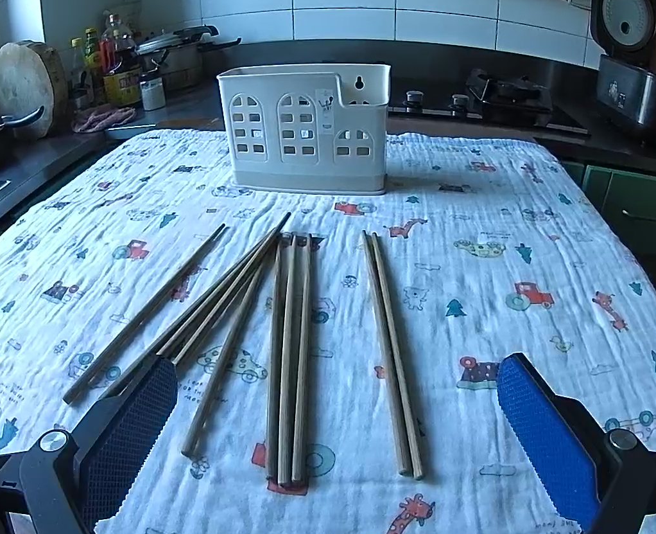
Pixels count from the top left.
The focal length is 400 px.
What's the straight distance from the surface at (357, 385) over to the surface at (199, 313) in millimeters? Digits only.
132
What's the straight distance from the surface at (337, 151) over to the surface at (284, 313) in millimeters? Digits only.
213
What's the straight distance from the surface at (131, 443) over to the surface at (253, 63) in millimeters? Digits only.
1319
